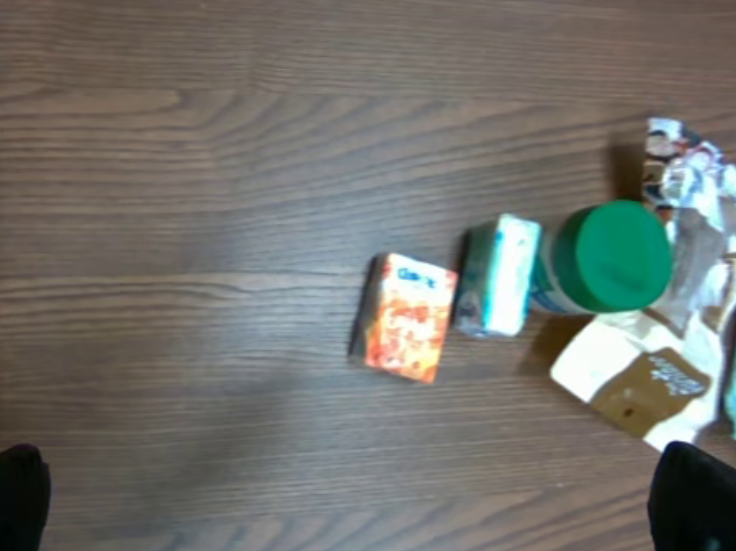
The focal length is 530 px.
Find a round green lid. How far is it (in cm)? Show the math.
Pixel: (614, 246)
Edge pixels: (555, 265), (669, 249)
Size in the image = sqrt((669 - 555)**2 + (265 - 249)**2) = 115 px
Actual size ~ 6.8 cm
Depth = focal length * actual size / size in the image = 530 * 6.8 / 115 = 31.3 cm
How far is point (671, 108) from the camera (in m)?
0.422
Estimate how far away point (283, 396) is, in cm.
34.9
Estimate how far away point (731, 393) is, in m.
0.401
